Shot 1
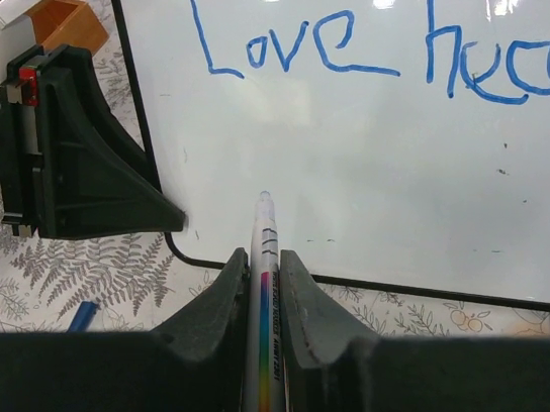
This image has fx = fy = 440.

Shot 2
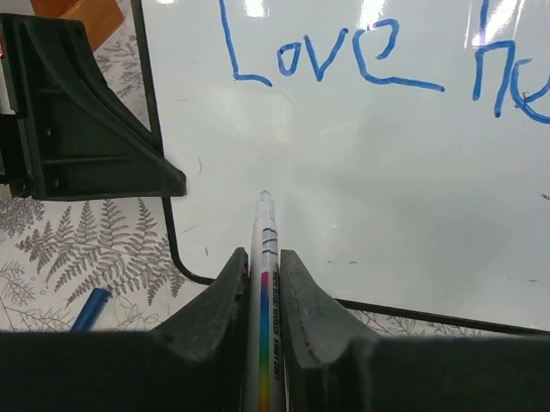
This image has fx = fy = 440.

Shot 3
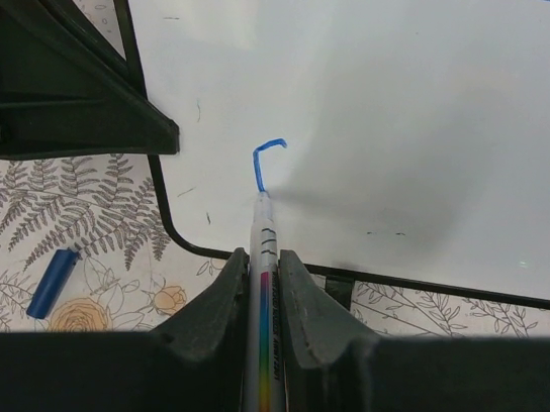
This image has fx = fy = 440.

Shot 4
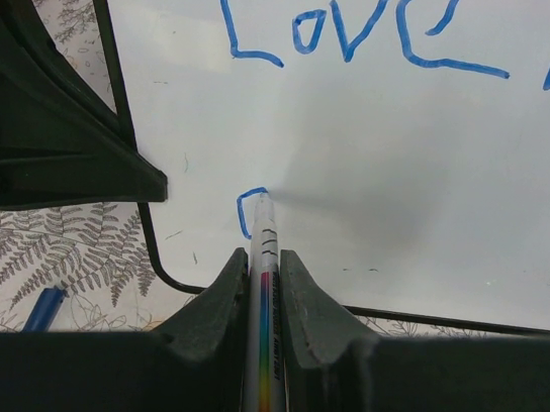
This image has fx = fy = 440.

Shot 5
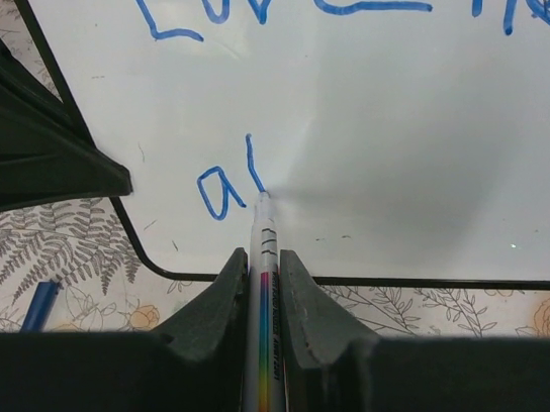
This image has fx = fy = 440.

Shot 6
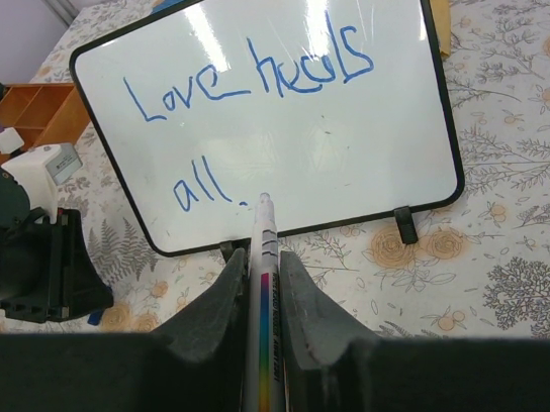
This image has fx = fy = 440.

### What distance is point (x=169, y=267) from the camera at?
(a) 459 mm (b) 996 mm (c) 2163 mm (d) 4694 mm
a

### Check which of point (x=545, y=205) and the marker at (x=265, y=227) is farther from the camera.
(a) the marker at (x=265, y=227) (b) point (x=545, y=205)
b

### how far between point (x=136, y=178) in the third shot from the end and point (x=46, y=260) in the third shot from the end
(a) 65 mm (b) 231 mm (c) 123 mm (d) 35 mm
c

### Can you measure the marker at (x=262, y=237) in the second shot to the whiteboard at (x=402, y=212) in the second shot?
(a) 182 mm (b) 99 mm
b

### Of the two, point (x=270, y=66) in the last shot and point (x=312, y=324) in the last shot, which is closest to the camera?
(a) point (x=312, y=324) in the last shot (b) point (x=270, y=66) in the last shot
a

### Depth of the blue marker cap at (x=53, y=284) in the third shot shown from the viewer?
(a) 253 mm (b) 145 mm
a

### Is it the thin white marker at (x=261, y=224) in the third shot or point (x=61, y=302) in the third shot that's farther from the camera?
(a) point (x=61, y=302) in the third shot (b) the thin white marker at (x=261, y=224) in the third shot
a

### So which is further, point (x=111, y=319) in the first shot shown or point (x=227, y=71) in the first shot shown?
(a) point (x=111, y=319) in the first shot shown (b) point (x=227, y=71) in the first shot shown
a

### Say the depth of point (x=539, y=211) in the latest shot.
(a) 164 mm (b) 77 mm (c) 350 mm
c

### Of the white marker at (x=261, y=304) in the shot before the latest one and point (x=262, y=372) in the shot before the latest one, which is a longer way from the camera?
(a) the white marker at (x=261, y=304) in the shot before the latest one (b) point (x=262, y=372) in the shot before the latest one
a

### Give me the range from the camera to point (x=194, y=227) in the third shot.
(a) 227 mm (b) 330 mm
a

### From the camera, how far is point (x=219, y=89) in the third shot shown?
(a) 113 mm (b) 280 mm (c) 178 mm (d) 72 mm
c

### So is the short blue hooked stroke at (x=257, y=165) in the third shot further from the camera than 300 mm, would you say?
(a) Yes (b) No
b

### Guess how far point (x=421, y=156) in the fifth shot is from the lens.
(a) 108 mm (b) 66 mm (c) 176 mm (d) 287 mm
c

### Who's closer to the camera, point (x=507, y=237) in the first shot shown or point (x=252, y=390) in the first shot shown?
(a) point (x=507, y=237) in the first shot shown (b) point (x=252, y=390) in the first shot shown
b

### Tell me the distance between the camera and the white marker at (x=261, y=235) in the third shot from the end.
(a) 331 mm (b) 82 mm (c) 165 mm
c

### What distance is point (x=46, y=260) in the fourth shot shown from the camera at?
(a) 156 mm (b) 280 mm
b

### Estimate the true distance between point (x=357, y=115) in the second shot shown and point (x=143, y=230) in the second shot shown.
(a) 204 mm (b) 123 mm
a

